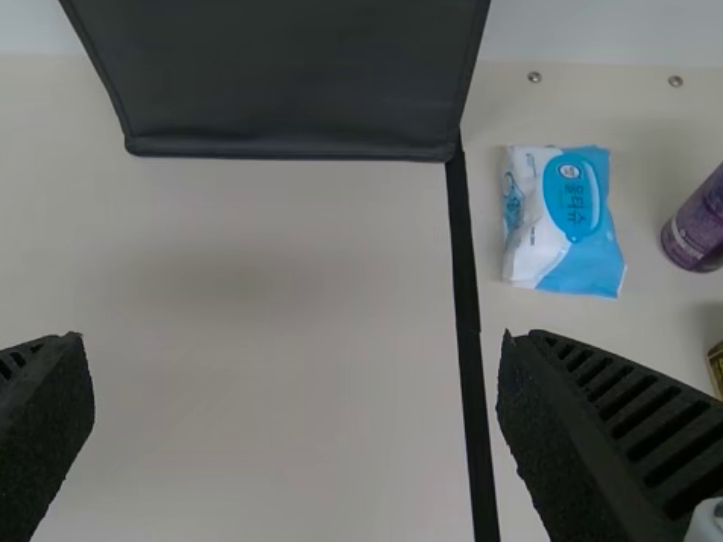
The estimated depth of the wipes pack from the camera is 44.7 centimeters.
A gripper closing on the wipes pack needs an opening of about 8.2 centimeters.
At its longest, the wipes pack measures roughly 11.6 centimeters.
